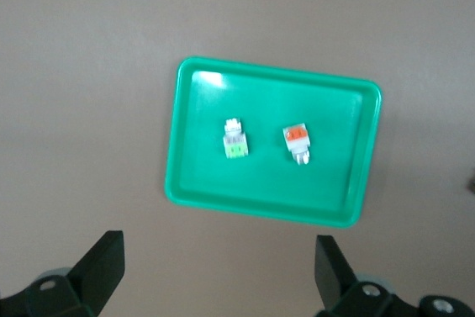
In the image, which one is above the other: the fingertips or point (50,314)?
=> the fingertips
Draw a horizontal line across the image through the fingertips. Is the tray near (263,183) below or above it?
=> above
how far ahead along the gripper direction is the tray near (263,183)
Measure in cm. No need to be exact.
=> 41
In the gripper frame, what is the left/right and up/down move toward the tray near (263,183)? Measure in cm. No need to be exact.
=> right 5, down 7
